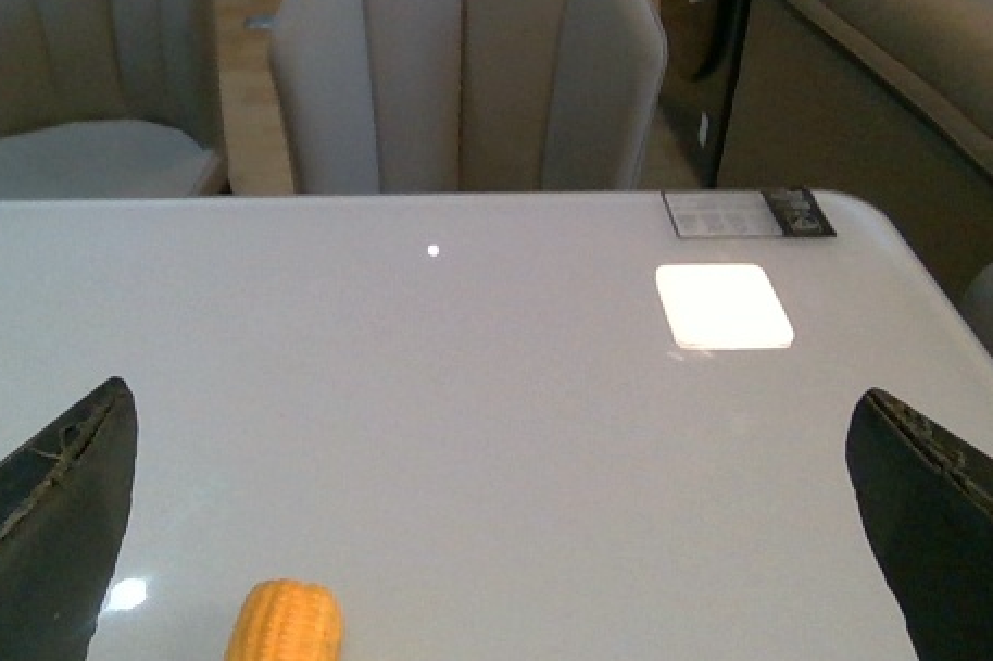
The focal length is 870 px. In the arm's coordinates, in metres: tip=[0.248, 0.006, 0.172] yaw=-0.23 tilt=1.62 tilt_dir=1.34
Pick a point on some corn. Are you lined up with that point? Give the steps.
Corn: at (279, 659)
Where the gripper would land if lowered vertically: below the picture
Gap right in the picture ≈ -0.077 m
Gap up in the picture ≈ 0.161 m
Picture right, in the arm's axes = (cos(yaw), sin(yaw)) = (cos(-0.23), sin(-0.23)) = (0.974, -0.228)
Picture up, in the arm's axes = (-sin(yaw), cos(yaw)) = (0.228, 0.974)
Move = gap right × picture right + gap up × picture up = -0.077 × (0.974, -0.228) + 0.161 × (0.228, 0.974) = (-0.038, 0.174) m
Target = tip + move = (0.248, 0.006) + (-0.038, 0.174) = (0.210, 0.180) m
Length of the move = √((-0.038)² + 0.174²) = 0.178 m
Lined up (within 0.02 m)? 0.178 ≥ 0.02, so no
